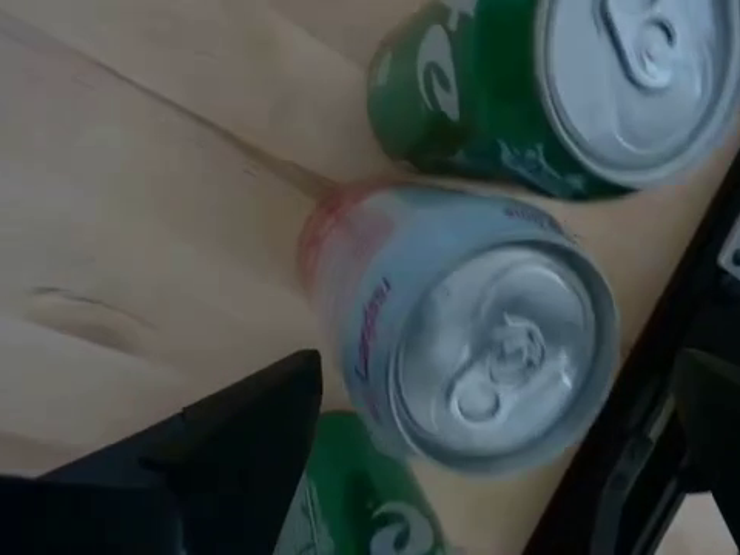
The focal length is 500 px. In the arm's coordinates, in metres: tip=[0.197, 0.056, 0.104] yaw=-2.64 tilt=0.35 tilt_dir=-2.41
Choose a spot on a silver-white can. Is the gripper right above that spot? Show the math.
Silver-white can: at (472, 347)
Spot straight below the gripper: (492, 366)
Error right in the image: about -0.007 m
Error up in the image: about 0.008 m
Image right, in the arm's axes = (cos(yaw), sin(yaw)) = (cos(-2.64), sin(-2.64)) = (-0.877, -0.481)
Image up, in the arm's axes = (-sin(yaw), cos(yaw)) = (0.481, -0.877)
Move = error right * image right + error up * image up = -0.007 * (-0.877, -0.481) + 0.008 * (0.481, -0.877) = (0.010, -0.004) m
Goal = tip + move = (0.197, 0.056) + (0.010, -0.004) = (0.207, 0.052) m
Length of the move = sqrt(0.010^2 + (-0.004)^2) = 0.011 m
Lined up (within 0.02 m)? 0.011 < 0.02, so yes
